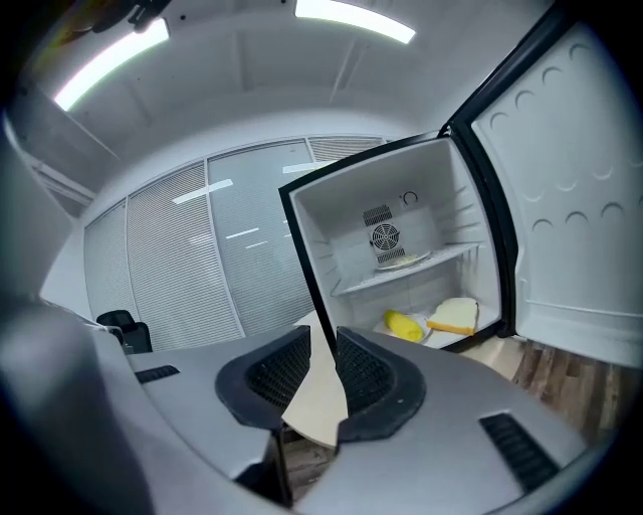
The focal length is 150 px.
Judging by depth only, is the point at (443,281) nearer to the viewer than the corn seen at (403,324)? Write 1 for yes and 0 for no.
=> 0
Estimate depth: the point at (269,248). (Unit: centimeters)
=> approximately 126.0 cm
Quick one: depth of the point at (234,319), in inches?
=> approximately 44.4 in
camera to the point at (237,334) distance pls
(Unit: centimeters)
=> approximately 111.8 cm
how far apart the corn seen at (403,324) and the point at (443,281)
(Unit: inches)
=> approximately 8.9 in
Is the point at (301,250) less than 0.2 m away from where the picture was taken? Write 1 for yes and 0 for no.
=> 0
